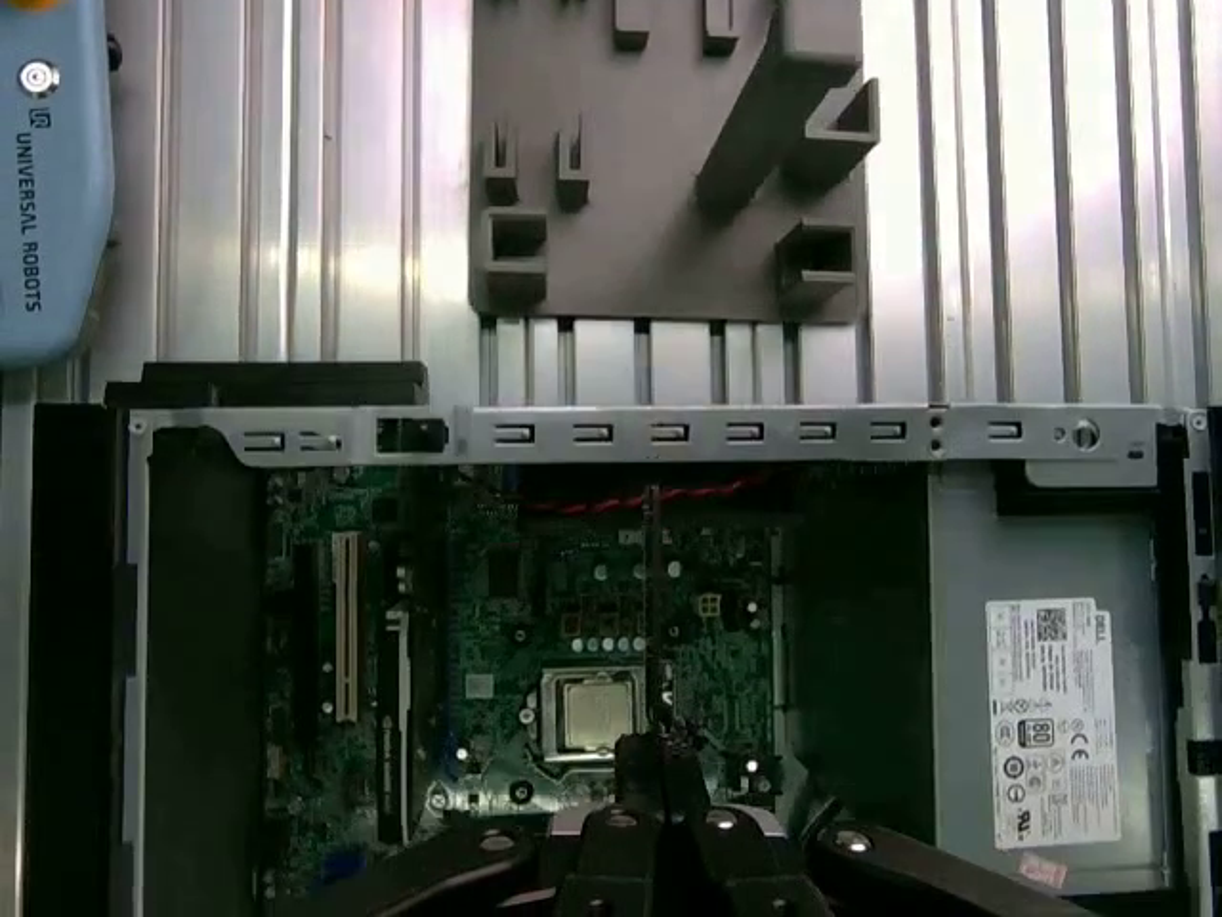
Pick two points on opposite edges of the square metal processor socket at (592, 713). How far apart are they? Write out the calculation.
Physical span ≈ 4.6 cm
Edge pixels: (592, 667), (592, 763)
Apparent span = 763 - 667 = 96 px
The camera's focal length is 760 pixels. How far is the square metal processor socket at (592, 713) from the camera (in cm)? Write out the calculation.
Depth = focal length * physical span / apparent span = 760 * 4.6 / 96 = 36.4 cm
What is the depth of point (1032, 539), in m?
0.242
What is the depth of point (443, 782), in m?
0.359
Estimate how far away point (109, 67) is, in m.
0.351
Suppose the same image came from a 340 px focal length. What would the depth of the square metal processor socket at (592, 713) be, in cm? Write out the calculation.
Depth = focal length * physical span / apparent span = 340 * 4.6 / 96 = 16.3 cm
